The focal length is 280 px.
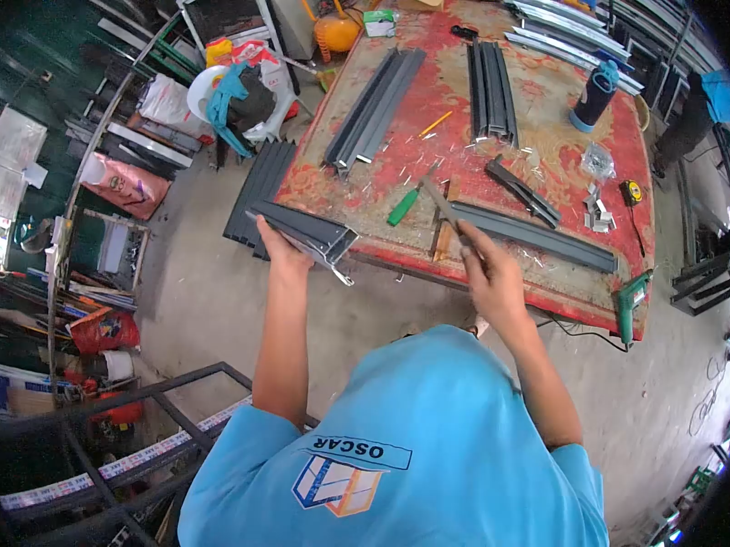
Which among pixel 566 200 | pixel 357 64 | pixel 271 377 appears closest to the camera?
pixel 271 377

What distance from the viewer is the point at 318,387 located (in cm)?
128.2

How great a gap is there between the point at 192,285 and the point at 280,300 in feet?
5.575

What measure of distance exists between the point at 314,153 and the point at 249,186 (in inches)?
19.00

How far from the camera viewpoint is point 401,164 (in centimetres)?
74.2

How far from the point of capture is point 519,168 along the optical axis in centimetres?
66.5

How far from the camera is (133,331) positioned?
182.4cm

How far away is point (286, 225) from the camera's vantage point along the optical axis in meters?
0.421

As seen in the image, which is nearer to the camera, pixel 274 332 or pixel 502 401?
pixel 502 401

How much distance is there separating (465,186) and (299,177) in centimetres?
48.6

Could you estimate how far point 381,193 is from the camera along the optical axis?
742 millimetres

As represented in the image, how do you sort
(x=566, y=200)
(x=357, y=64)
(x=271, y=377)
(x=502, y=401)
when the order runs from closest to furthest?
(x=502, y=401), (x=271, y=377), (x=566, y=200), (x=357, y=64)

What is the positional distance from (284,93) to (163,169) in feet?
4.720

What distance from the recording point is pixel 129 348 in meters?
1.758

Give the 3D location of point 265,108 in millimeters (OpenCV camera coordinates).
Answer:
(-545, -924, 1298)

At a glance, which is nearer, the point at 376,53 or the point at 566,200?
the point at 566,200

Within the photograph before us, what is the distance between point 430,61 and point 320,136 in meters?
0.508

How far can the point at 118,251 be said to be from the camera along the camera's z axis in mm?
2010

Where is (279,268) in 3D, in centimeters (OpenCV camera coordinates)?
(-12.7, -0.7, 40.3)

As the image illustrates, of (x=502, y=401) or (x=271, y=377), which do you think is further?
(x=271, y=377)

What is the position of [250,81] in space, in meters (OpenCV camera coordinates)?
(-0.635, -1.098, 1.218)

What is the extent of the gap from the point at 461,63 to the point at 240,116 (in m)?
1.128

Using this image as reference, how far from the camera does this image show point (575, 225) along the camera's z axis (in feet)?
2.005
